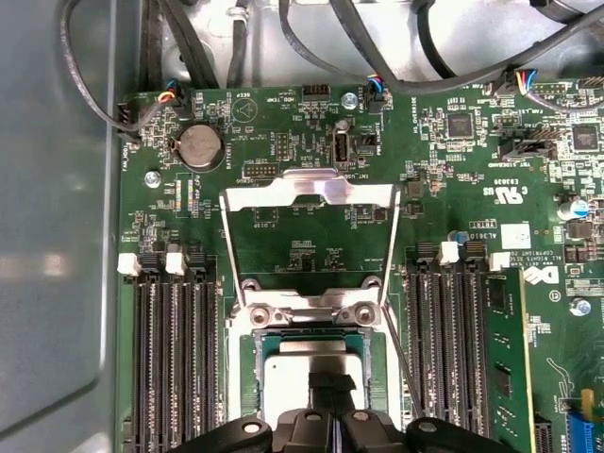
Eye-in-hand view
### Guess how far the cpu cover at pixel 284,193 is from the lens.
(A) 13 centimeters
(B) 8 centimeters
(A) 13 centimeters

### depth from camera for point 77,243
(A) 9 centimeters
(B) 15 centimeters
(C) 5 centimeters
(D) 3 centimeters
(B) 15 centimeters

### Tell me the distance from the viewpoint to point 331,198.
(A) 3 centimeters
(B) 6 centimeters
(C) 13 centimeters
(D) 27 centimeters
(C) 13 centimeters

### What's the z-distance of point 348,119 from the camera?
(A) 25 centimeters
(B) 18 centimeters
(B) 18 centimeters

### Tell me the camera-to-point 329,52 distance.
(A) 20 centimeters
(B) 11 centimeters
(A) 20 centimeters

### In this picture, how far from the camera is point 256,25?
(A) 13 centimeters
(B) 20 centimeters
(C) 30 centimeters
(B) 20 centimeters

